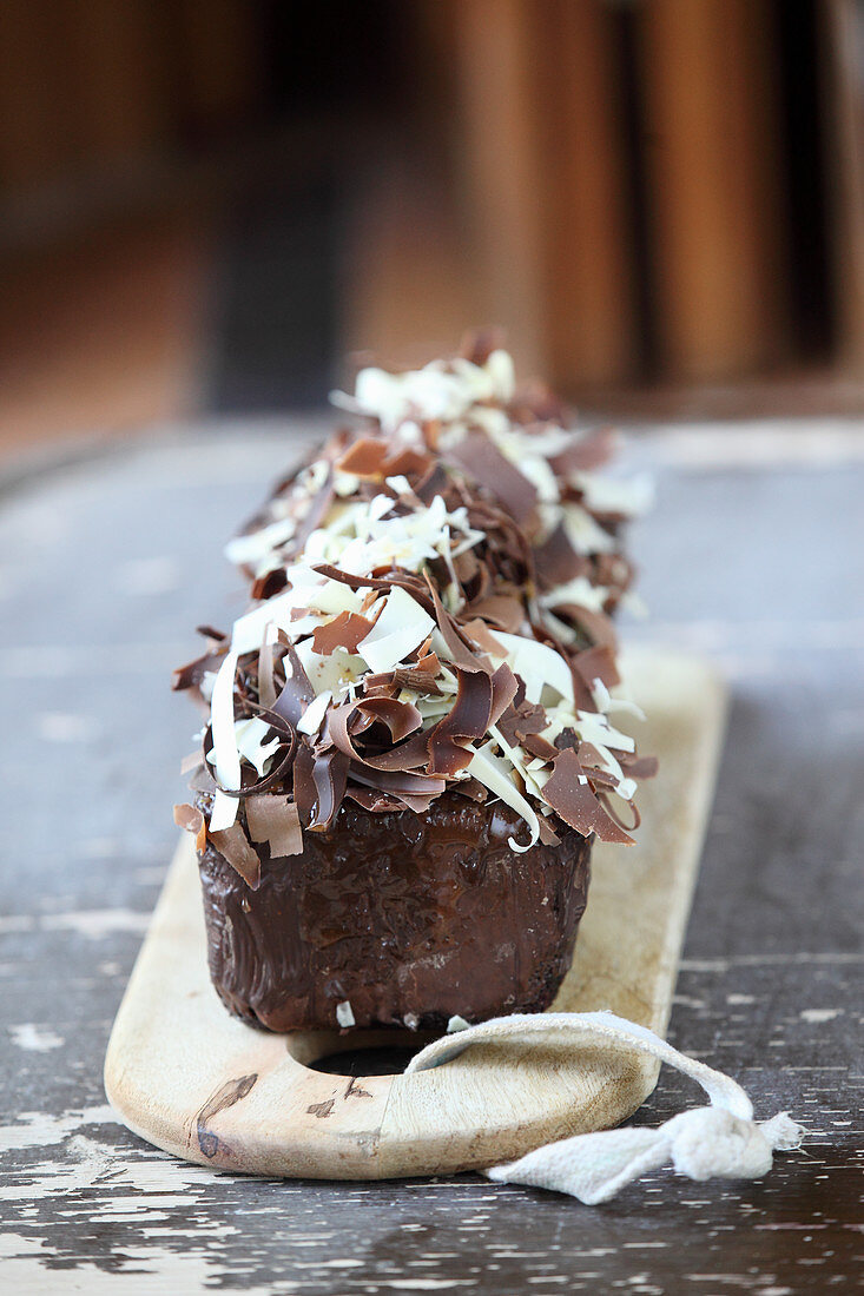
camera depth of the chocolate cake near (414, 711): 551 millimeters
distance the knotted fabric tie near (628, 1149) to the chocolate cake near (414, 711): 115 millimeters
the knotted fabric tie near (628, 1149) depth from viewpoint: 511 millimeters
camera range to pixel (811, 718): 804 millimeters
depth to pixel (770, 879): 680 millimeters
